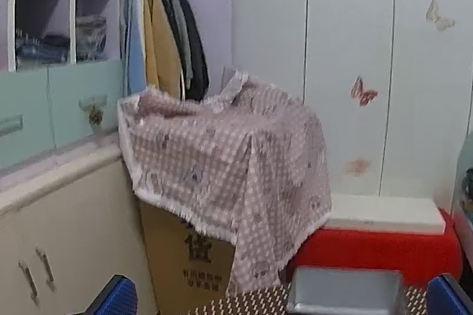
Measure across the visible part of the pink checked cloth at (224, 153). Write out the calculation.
True size ≈ 79.9 cm
Endpoints: (160, 91), (308, 235)
Size in pixels = √((308 − 160)² + (235 − 91)²) = 206 px
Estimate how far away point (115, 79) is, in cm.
116.3
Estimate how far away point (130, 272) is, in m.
1.18
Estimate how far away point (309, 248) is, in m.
1.54
